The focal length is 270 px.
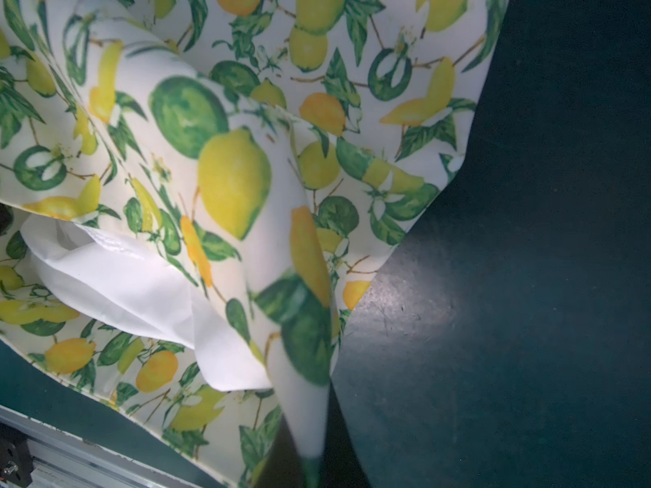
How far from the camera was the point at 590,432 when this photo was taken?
156 millimetres

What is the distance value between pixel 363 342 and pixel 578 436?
115mm

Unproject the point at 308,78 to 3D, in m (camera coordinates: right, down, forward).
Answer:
(-0.008, -0.072, 0.122)

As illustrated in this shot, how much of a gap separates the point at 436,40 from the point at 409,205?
0.065 meters

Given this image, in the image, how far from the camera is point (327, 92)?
0.402ft

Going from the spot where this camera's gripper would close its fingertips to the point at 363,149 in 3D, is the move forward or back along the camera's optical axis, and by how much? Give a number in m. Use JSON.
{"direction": "forward", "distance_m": 0.028}

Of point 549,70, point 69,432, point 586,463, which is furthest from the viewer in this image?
point 69,432

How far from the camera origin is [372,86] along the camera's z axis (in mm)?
120

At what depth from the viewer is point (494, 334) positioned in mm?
149

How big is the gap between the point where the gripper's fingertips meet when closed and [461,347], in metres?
0.099

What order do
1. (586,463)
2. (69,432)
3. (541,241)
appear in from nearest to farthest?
(541,241)
(586,463)
(69,432)

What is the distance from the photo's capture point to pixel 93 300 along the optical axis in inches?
5.94

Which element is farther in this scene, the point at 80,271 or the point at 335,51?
the point at 80,271

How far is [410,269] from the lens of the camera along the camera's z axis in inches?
5.78

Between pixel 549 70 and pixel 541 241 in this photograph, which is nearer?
pixel 549 70

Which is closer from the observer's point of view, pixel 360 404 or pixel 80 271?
pixel 80 271

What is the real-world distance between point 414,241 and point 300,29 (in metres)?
0.107

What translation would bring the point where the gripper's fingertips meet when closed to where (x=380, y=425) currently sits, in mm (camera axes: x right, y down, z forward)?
(42, 62, 85)

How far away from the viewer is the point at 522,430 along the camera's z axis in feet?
0.537

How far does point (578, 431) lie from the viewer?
157 millimetres

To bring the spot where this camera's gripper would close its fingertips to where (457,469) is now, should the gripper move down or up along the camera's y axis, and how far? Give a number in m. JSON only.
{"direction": "down", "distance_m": 0.083}

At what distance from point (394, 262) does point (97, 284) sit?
0.526ft

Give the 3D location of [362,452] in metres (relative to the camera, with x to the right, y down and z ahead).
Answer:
(0.024, 0.129, 0.192)

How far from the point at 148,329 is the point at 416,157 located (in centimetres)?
16.7

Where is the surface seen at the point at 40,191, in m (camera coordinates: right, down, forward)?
(-0.135, -0.023, 0.117)

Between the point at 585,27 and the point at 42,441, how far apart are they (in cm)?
51.4

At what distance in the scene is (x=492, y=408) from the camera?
0.163m
